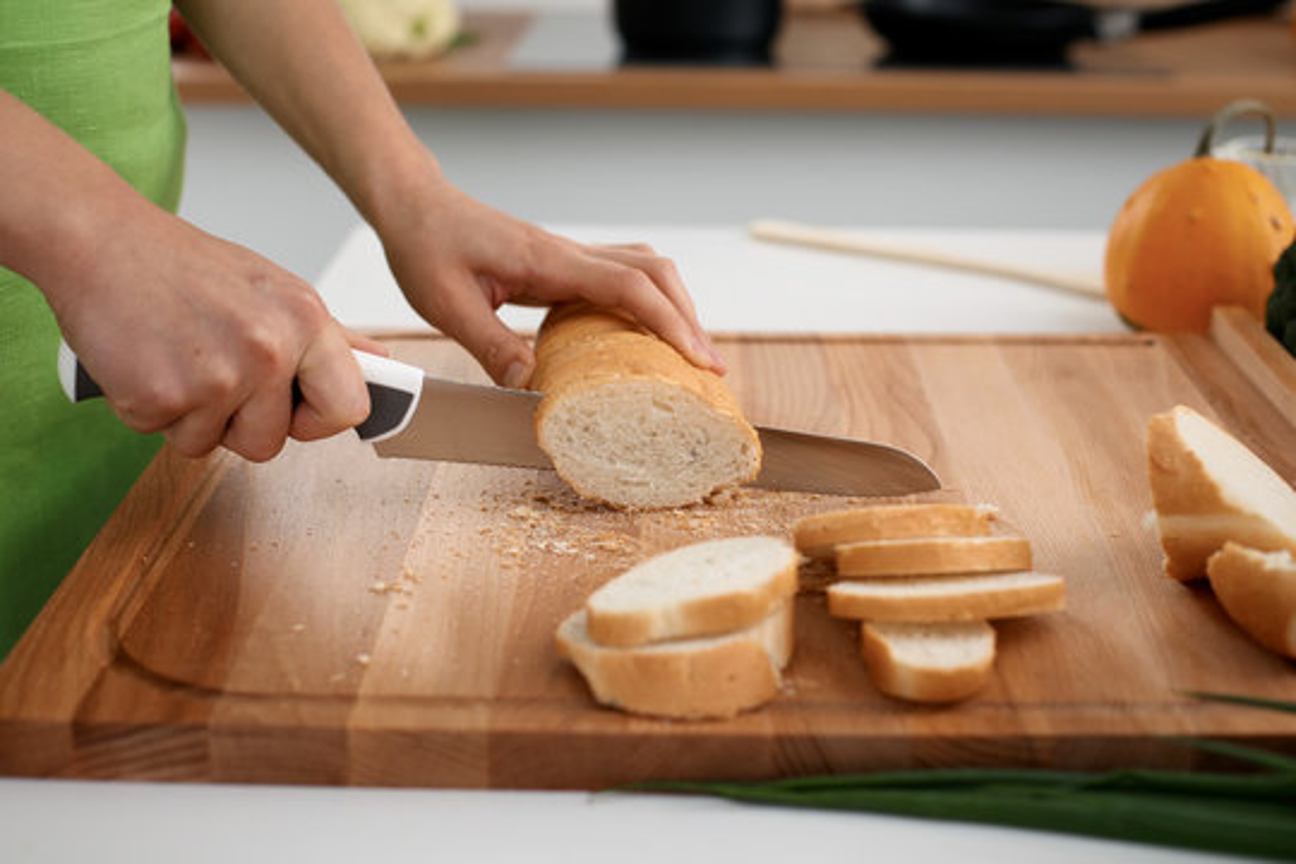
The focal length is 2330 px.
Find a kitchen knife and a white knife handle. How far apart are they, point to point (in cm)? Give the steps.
Kitchen knife: at (512, 430), depth ≈ 90.2 cm
White knife handle: at (375, 370), depth ≈ 84.6 cm
Difference across the image ≈ 5.1 cm
Depth difference = 90.2 - 84.6 = 5.6 cm
Total distance = √(difference across the image² + depth difference²) = √(5.1² + 5.6²) = 7.6 cm
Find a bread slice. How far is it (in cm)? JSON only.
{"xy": [685, 668], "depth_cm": 74.3}
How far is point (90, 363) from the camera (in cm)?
76.9
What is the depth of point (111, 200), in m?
0.77
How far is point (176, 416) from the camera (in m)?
0.79
